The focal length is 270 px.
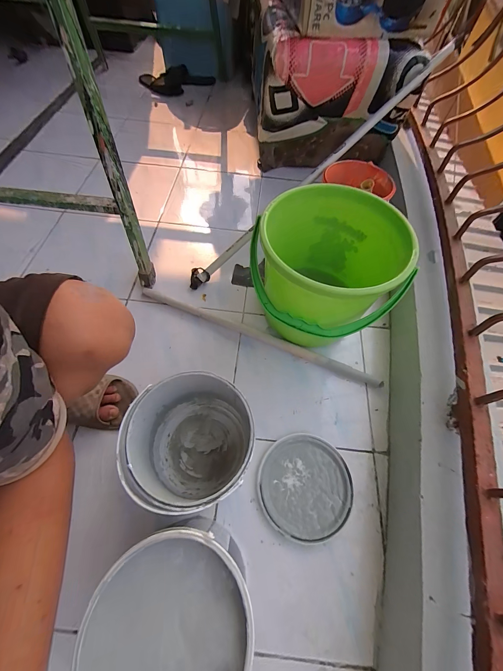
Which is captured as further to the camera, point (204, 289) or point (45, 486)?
point (204, 289)

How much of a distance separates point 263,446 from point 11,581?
391mm

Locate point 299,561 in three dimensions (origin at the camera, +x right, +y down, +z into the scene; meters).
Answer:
(0.081, 0.379, 0.444)

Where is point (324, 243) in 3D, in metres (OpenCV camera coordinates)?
(0.175, -0.220, 0.637)

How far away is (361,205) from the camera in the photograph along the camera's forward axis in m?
0.560

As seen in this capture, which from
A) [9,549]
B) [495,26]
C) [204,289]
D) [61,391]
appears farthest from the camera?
[495,26]

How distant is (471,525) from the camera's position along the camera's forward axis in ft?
1.180

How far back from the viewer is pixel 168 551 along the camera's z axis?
31.2 cm

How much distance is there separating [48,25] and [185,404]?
6.708 feet

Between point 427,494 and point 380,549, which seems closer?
point 427,494

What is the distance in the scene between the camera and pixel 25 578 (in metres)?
0.205

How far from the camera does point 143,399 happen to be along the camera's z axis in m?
0.391

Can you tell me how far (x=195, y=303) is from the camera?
2.223 feet

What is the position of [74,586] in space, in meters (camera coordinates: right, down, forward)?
(-0.273, 0.386, 0.408)

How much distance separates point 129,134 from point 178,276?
2.798 ft

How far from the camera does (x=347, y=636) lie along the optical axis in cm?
40.2

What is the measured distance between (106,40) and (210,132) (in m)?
0.910

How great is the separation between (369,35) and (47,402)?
3.935ft

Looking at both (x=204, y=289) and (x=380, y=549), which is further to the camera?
(x=204, y=289)

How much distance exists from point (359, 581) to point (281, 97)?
1181mm

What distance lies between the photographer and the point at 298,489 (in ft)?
1.622

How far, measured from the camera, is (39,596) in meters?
0.206

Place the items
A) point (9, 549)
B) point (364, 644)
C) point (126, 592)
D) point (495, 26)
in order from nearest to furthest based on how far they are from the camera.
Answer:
point (9, 549), point (126, 592), point (364, 644), point (495, 26)
